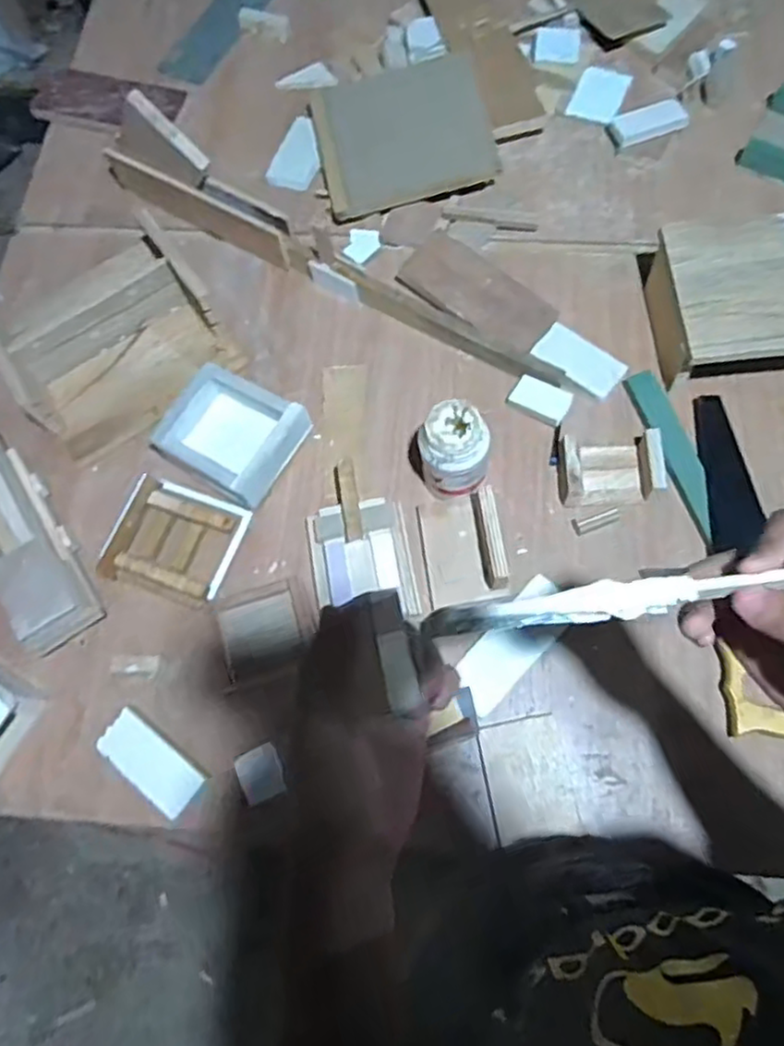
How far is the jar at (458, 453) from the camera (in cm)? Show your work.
Endpoints: (454, 399), (454, 496)
Actual span ≈ 11.2 cm
Apparent span = 496 − 399 = 97 px
Focal length ≈ 680 px
Distance = focal length × actual span / apparent span = 680 × 11.2 / 97 = 78.5 cm
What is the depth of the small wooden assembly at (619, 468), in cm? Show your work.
Endpoints: (556, 468), (665, 468)
Actual span ≈ 13.2 cm
Apparent span = 665 − 556 = 109 px
Distance = focal length × actual span / apparent span = 680 × 13.2 / 109 = 82.3 cm
